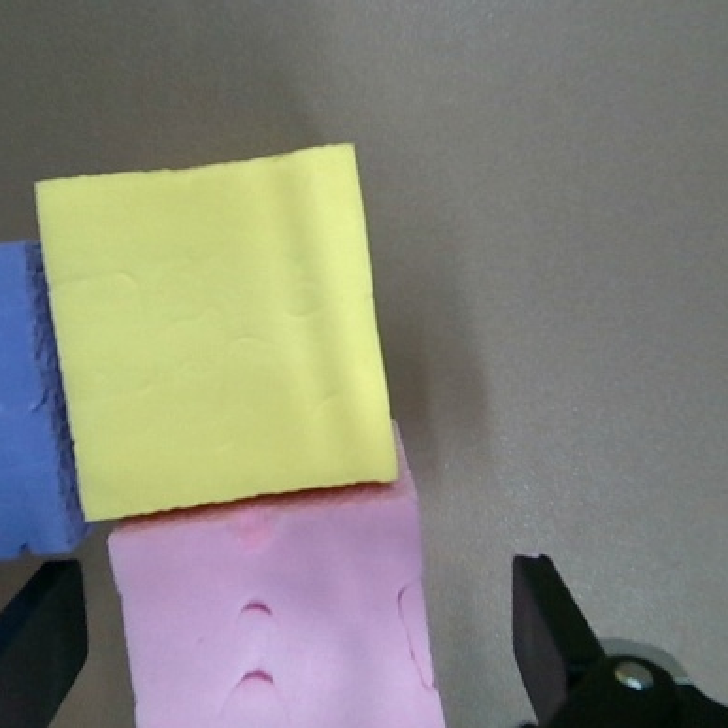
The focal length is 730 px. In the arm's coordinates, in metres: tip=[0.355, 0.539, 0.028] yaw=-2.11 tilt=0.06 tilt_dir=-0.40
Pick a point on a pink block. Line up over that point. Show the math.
Pink block: pixel (278, 613)
Spot straight below the gripper: (299, 566)
Gap right in the image ≈ -0.002 m
Gap up in the image ≈ 0.002 m
Image right, in the arm's axes = (cos(yaw), sin(yaw)) = (cos(-2.11), sin(-2.11)) = (-0.513, -0.858)
Image up, in the arm's axes = (-sin(yaw), cos(yaw)) = (0.858, -0.513)
Move = gap right × image right + gap up × image up = -0.002 × (-0.513, -0.858) + 0.002 × (0.858, -0.513) = (0.003, 0.001) m
New position = tip + move = (0.355, 0.539) + (0.003, 0.001) = (0.358, 0.540) m
Length of the move = √(0.003² + 0.001²) = 0.003 m
Lined up already (within 0.02 m)? 0.003 < 0.02, so yes
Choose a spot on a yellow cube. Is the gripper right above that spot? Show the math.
Yellow cube: pixel (215, 321)
Spot straight below the gripper: (299, 566)
Gap right in the image ≈ -0.012 m
Gap up in the image ≈ 0.058 m
Image right, in the arm's axes = (cos(yaw), sin(yaw)) = (cos(-2.11), sin(-2.11)) = (-0.513, -0.858)
Image up, in the arm's axes = (-sin(yaw), cos(yaw)) = (0.858, -0.513)
Move = gap right × image right + gap up × image up = -0.012 × (-0.513, -0.858) + 0.058 × (0.858, -0.513) = (0.056, -0.019) m
New position = tip + move = (0.355, 0.539) + (0.056, -0.019) = (0.411, 0.520) m
Length of the move = √(0.056² + (-0.019)²) = 0.059 m
Lined up (within 0.02 m)? 0.059 ≥ 0.02, so no
